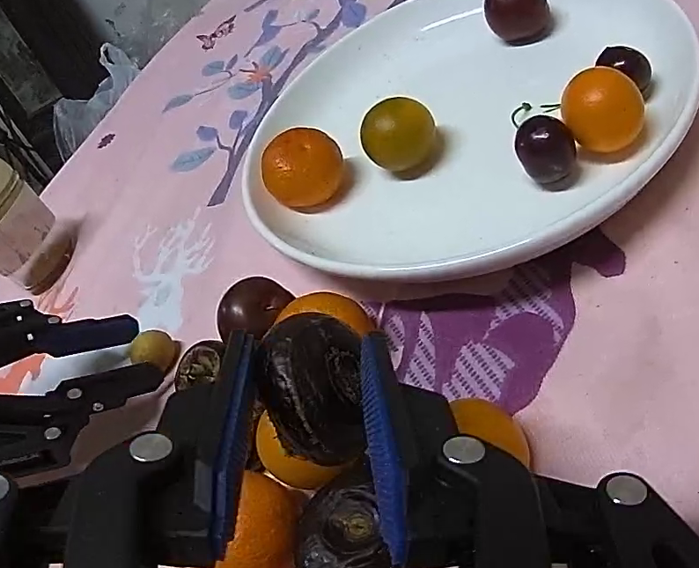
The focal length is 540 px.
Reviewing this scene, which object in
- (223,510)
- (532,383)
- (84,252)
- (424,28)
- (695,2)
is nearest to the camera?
(223,510)

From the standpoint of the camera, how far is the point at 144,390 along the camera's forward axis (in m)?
0.260

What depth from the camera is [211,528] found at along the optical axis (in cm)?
7.2

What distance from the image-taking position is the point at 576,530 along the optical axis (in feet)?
0.231

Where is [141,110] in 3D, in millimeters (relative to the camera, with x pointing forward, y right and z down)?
(570, -240, -197)

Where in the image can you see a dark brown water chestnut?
(311, 390)

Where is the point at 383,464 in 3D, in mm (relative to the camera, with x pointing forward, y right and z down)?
(87, 6, 30)

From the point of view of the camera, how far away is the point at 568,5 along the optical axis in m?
0.284

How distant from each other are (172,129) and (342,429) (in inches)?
17.12

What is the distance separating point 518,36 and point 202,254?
0.784 feet

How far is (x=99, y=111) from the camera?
1267 mm

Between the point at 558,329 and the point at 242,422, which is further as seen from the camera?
the point at 558,329

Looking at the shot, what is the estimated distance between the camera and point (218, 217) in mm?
351

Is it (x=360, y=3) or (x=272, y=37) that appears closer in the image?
(x=360, y=3)

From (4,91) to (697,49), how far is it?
2.123 metres

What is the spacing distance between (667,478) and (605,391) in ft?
0.129

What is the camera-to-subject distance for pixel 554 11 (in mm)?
291

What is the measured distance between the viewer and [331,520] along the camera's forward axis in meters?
0.164
